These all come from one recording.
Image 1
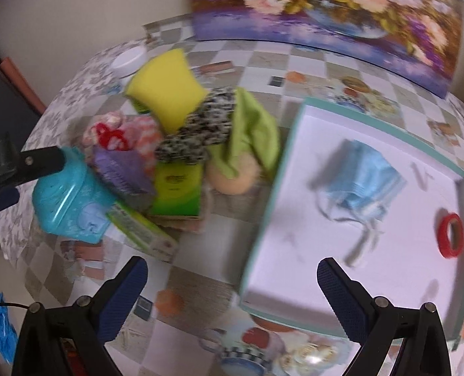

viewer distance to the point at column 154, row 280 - 7.1 in.
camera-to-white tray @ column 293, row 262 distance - 6.7 in.
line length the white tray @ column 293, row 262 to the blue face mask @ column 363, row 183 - 3.8 in.
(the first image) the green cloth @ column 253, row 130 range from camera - 7.9 in.
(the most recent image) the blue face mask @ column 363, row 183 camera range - 6.1 in.
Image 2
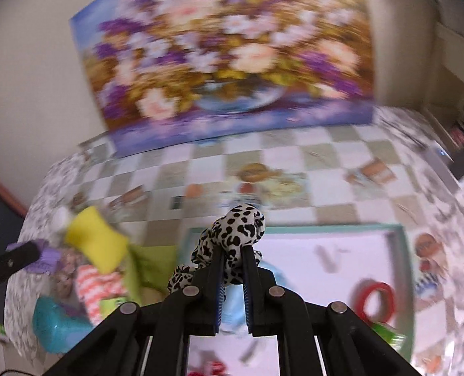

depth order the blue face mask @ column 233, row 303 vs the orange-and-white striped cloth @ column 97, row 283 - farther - The orange-and-white striped cloth.
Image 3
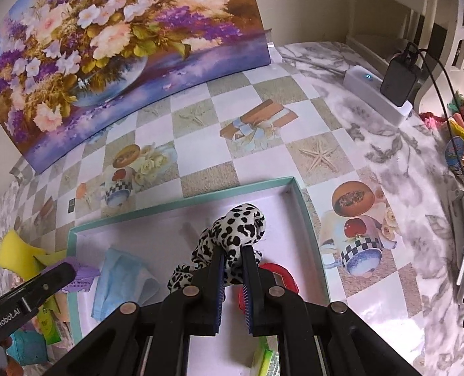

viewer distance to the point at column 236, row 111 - 10.6 in.
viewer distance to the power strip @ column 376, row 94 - 8.6 in.
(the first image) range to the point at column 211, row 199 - 8.2 in.
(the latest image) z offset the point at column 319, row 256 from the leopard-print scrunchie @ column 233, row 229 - 1.3 in.
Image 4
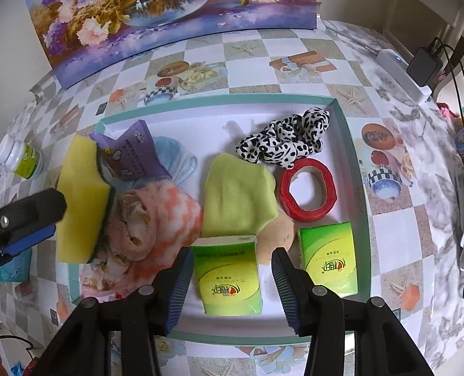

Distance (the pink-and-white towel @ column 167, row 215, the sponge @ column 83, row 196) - 2.5 in.
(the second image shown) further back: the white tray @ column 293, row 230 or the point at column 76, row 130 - The point at column 76, row 130.
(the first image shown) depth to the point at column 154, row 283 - 7.1 in.
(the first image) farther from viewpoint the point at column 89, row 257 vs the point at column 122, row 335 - The point at column 89, row 257.
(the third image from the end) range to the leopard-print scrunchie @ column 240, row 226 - 4.6 in.
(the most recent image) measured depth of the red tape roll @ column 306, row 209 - 7.0 in.
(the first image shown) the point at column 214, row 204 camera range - 8.1 in.
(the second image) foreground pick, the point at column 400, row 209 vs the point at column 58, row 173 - The point at column 400, row 209.
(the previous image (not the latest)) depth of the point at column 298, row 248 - 7.0 in.
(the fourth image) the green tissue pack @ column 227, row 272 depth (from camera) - 5.2 in.
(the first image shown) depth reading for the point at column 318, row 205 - 7.4 in.
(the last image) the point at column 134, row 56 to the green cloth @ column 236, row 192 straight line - 14.7 in.
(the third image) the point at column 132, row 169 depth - 10.4 in.
